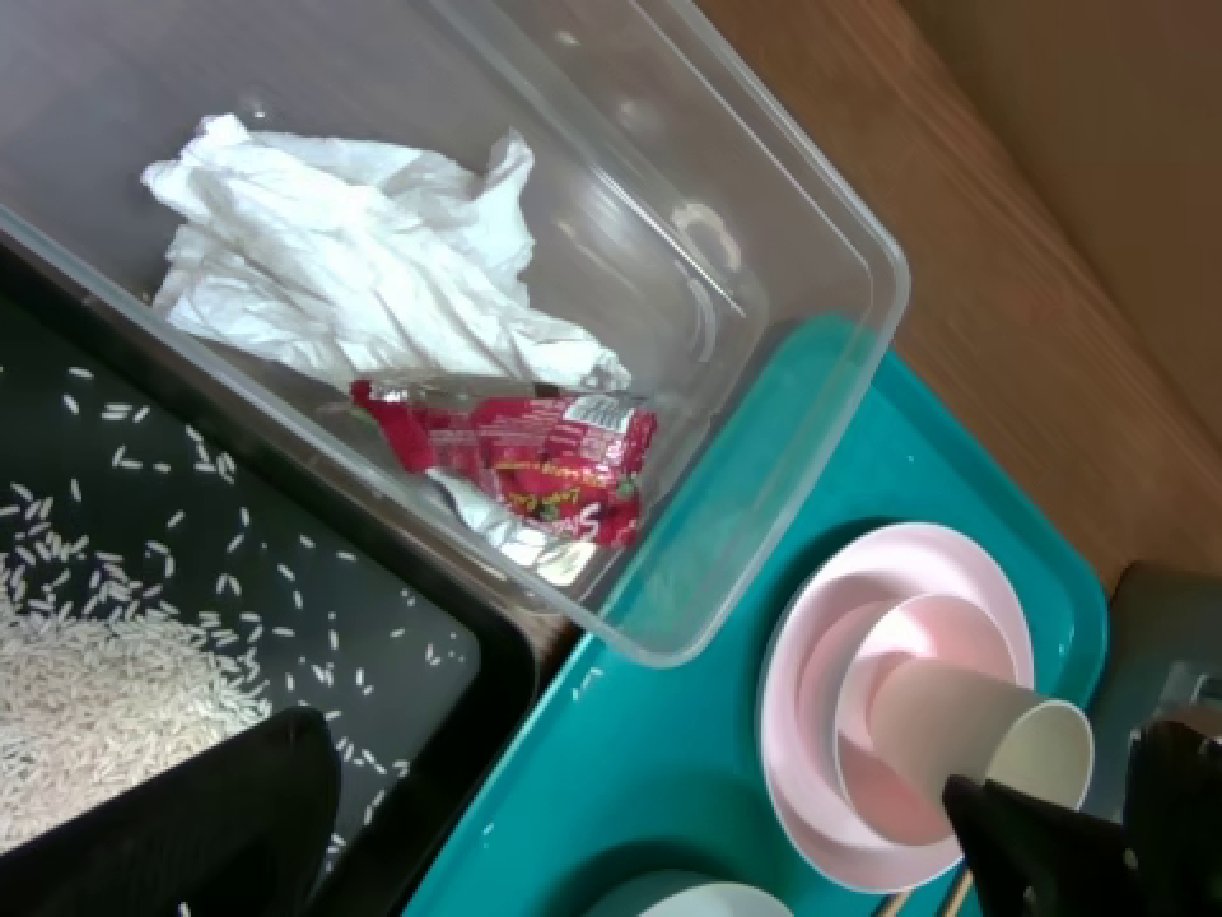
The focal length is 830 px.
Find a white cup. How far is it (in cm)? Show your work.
Pixel: (963, 724)
Endpoints: (868, 712), (1087, 780)
Size in pixels = √((1087 − 868)² + (780 − 712)²) = 229 px
True size ≈ 10.7 cm
Depth = focal length × true size ÷ size in pixels = 830 × 10.7 ÷ 229 = 38.8 cm
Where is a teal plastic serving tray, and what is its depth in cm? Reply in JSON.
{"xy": [622, 793], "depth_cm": 36.1}
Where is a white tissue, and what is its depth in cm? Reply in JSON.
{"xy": [352, 245], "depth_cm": 27.2}
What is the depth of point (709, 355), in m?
0.388
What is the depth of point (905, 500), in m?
0.453
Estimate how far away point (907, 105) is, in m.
0.469
